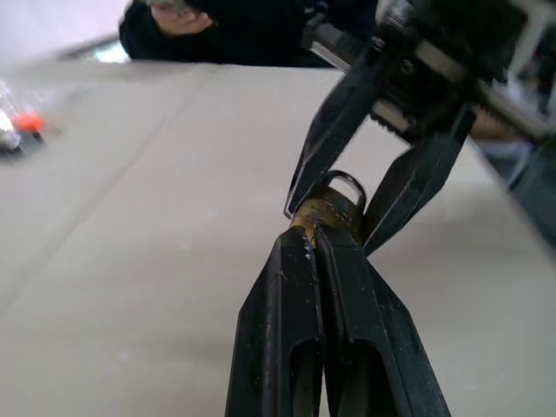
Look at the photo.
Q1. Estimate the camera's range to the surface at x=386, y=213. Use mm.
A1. 115

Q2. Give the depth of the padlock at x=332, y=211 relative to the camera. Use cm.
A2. 11.3

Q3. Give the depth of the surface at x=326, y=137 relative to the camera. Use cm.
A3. 11.6

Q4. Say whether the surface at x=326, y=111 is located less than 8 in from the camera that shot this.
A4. yes

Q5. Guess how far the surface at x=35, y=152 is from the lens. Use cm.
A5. 37.1

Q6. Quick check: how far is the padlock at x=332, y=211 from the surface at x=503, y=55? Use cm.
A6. 7.9

